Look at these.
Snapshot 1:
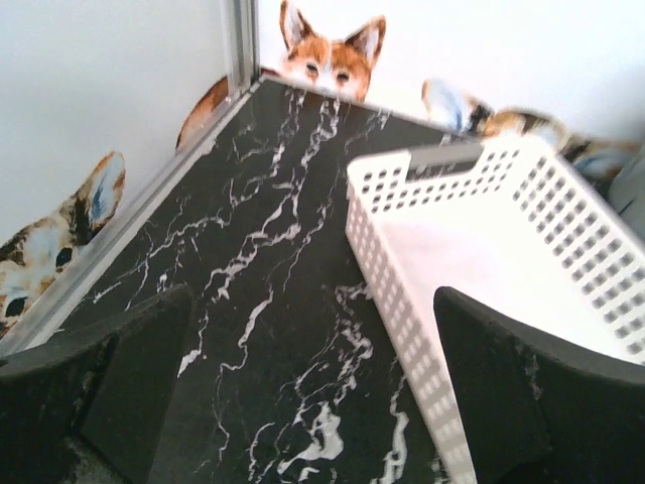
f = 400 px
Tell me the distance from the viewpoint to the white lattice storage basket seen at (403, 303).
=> 29 cm
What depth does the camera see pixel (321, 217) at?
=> 42 cm
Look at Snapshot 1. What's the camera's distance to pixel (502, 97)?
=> 51 cm
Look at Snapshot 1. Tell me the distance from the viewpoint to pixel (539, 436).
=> 8 cm
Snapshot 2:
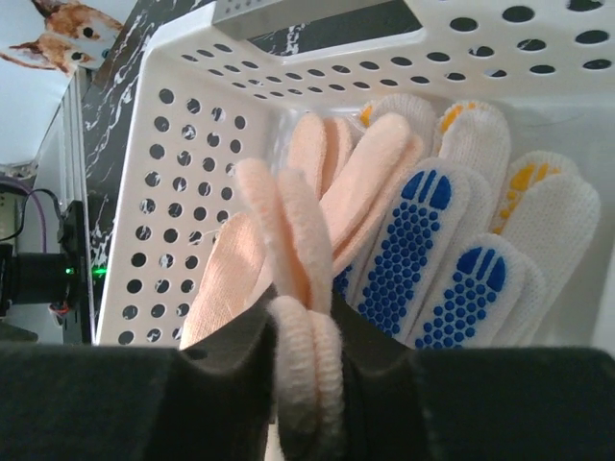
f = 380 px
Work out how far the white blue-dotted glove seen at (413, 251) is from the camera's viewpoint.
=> 14 cm
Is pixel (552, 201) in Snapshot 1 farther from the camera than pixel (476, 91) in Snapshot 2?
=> yes
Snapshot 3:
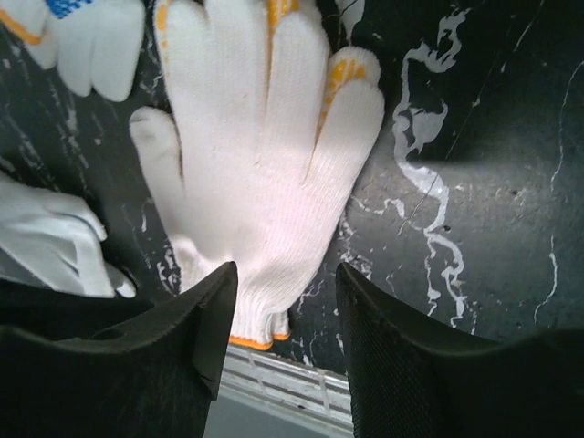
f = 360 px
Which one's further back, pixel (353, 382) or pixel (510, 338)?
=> pixel (510, 338)
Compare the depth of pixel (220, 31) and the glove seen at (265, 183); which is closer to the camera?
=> pixel (220, 31)
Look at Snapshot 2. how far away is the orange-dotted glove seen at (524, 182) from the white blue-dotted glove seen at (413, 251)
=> 4 cm
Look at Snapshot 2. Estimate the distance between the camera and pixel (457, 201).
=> 13 cm
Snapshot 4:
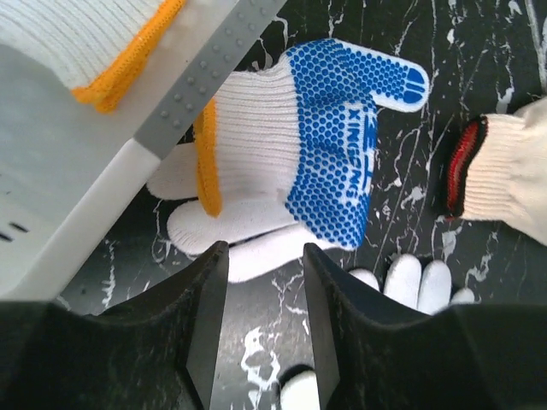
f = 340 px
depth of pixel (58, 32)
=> 15 cm
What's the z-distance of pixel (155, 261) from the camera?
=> 18 cm
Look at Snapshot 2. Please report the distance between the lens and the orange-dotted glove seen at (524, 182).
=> 13 cm
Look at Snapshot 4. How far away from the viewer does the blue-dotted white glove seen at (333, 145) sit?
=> 18 cm
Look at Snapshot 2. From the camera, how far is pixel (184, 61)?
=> 19 cm
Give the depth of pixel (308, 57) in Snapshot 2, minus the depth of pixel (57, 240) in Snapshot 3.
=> -18 cm
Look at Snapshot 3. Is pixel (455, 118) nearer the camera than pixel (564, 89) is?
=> no
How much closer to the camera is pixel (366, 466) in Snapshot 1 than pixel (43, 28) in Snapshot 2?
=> 21 cm
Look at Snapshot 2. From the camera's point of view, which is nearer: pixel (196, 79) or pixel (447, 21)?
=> pixel (447, 21)
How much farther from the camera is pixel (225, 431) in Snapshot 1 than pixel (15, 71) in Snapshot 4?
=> 14 cm
